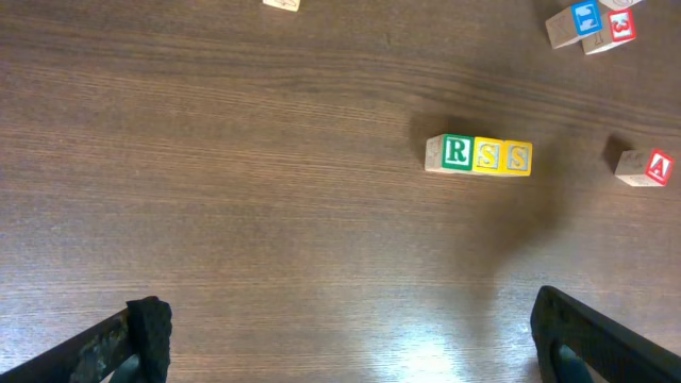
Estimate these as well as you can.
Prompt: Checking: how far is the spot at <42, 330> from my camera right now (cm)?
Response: ~25.2 centimetres

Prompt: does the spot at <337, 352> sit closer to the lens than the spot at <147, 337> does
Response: nope

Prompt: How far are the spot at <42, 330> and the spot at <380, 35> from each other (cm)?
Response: ~35.9 centimetres

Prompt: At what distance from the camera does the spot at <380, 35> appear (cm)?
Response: ~31.3 centimetres

